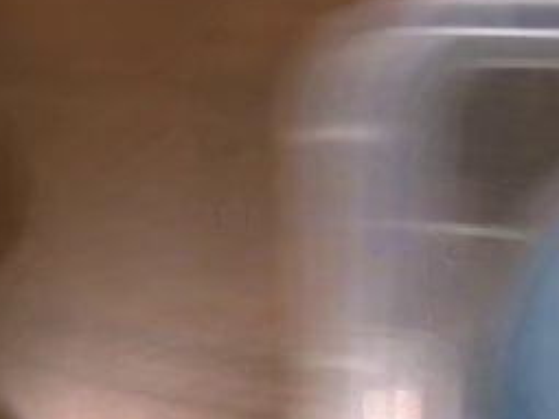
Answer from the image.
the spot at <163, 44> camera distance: 317 mm.
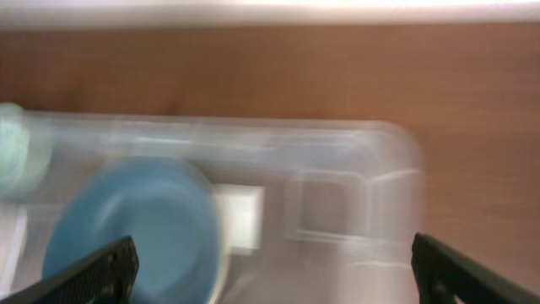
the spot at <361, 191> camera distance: 316 mm.
